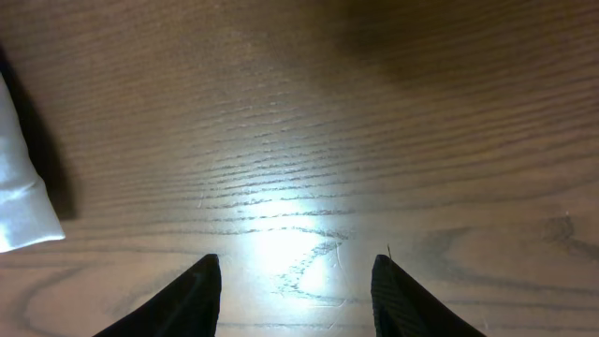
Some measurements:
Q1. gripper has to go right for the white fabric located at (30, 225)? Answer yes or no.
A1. No

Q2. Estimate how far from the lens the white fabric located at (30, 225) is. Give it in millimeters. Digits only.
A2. 190

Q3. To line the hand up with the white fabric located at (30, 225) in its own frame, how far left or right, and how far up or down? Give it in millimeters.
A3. left 169, then down 41

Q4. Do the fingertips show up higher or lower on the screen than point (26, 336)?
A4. Higher

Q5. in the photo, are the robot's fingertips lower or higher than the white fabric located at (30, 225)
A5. Lower

